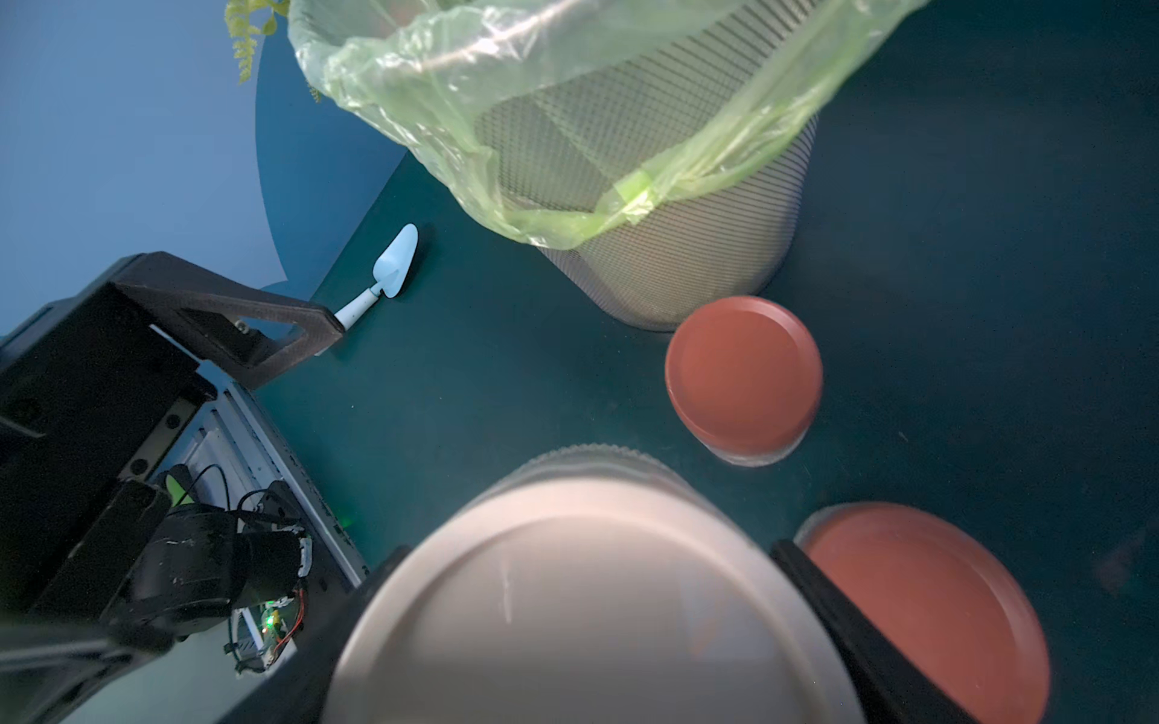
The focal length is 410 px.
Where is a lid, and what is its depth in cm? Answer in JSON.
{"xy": [742, 368], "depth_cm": 22.6}
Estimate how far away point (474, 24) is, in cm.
11.0
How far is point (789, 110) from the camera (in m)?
0.15
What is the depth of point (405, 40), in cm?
11.8
